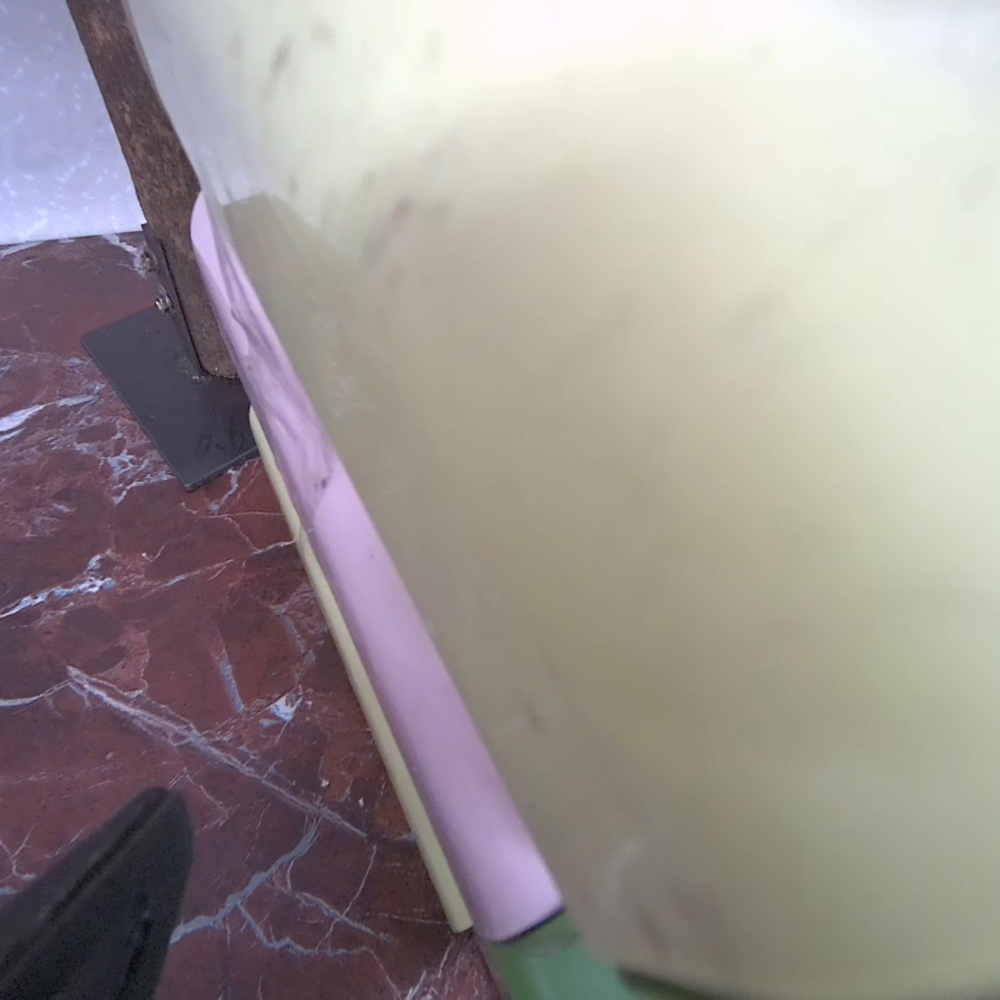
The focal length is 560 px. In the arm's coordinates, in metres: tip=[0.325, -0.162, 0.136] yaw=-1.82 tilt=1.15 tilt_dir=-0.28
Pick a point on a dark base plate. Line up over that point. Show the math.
Dark base plate: at (187, 407)
Spot straight below the gripper: (429, 899)
Gap right in the image ≈ -0.141 m
Gap up in the image ≈ 0.213 m
Image right, in the arm's axes = (cos(yaw), sin(yaw)) = (cos(-1.82), sin(-1.82)) = (-0.247, -0.969)
Image up, in the arm's axes = (-sin(yaw), cos(yaw)) = (0.969, -0.247)
Move = gap right × image right + gap up × image up = -0.141 × (-0.247, -0.969) + 0.213 × (0.969, -0.247) = (0.241, 0.084) m
Target = tip + move = (0.325, -0.162) + (0.241, 0.084) = (0.566, -0.078) m
Length of the move = √(0.241² + 0.084²) = 0.255 m
Already lined up (within 0.02 m)? 0.255 ≥ 0.02, so no
